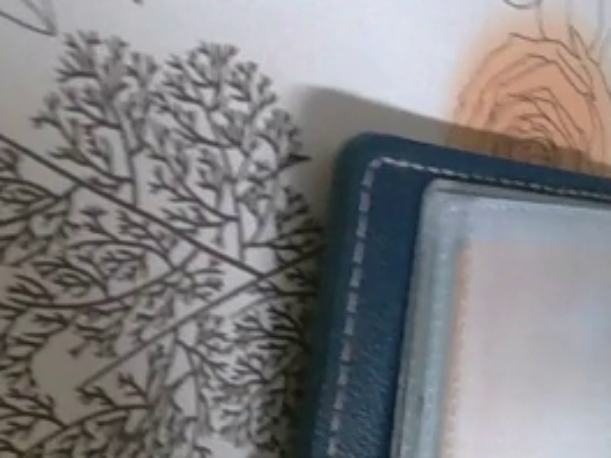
Input: For the spot at (x=517, y=362) and the spot at (x=42, y=98), how much farther from the camera is the first? No need to be exact.
Output: I'd say 3 centimetres.
Input: For the spot at (x=466, y=255) and the spot at (x=89, y=197), how much farther from the camera is the first? No need to be exact.
Output: I'd say 2 centimetres.
Input: I want the one farther from the camera, the spot at (x=443, y=230) or the spot at (x=15, y=297).
Output: That would be the spot at (x=443, y=230).
Input: Give me the depth of the spot at (x=269, y=271). No need to be exact.
Output: 11 centimetres or so.
